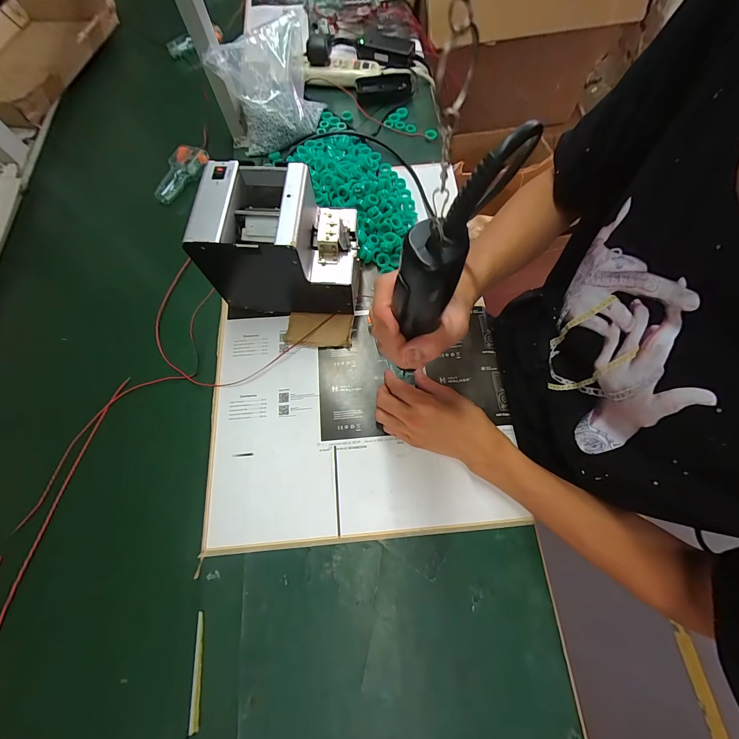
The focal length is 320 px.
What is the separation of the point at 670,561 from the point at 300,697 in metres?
0.394

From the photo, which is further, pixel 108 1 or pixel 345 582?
pixel 108 1

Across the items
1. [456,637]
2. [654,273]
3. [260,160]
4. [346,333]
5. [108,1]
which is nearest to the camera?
[654,273]

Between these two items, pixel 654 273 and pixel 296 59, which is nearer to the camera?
pixel 654 273

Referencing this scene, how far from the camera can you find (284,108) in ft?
1.844

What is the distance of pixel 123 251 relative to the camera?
83.8cm

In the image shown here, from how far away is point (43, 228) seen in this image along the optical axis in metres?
0.708

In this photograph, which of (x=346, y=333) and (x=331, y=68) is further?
(x=331, y=68)

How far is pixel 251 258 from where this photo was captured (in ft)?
1.186

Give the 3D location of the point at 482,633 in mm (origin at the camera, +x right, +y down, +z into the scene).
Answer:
(122, 285, 348)

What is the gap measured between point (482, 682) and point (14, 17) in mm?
1537

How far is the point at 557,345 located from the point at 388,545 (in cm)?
31.9

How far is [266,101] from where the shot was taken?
1.747 feet

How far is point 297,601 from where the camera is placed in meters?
0.359

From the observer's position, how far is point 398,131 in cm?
60.6

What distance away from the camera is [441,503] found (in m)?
0.393

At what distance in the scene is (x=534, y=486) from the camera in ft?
1.156

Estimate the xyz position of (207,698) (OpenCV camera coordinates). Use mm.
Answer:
(-166, 337, 331)

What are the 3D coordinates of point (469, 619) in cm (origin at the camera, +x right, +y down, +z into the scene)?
(10.9, 27.3, 35.3)

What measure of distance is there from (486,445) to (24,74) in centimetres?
117.3

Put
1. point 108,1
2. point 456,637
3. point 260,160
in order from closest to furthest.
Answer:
point 456,637
point 260,160
point 108,1

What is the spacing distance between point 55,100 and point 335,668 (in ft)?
3.554

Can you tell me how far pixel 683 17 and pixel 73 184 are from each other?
1.026 m
